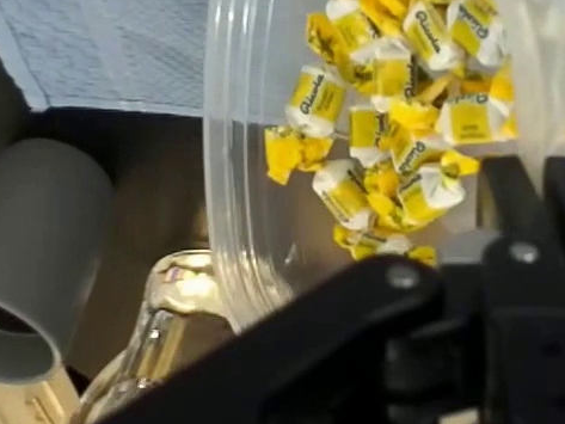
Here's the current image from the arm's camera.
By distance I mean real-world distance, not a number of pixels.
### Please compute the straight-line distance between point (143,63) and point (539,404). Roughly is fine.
around 369 millimetres

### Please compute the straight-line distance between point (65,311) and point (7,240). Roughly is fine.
around 45 millimetres

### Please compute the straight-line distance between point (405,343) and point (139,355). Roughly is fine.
around 492 millimetres

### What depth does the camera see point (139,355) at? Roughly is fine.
around 593 millimetres

